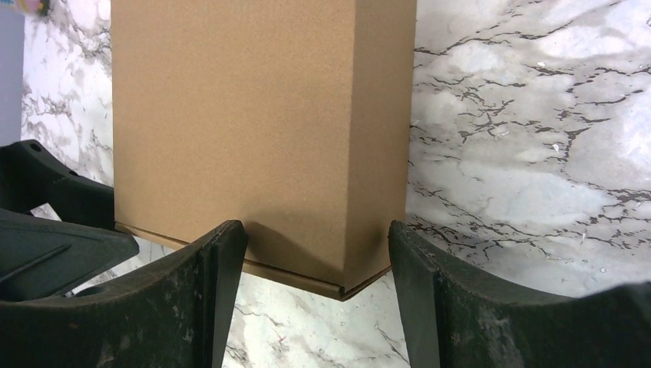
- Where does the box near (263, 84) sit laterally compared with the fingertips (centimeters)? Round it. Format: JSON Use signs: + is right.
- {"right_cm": -2}
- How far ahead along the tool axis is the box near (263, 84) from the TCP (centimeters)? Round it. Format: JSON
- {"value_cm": 4}
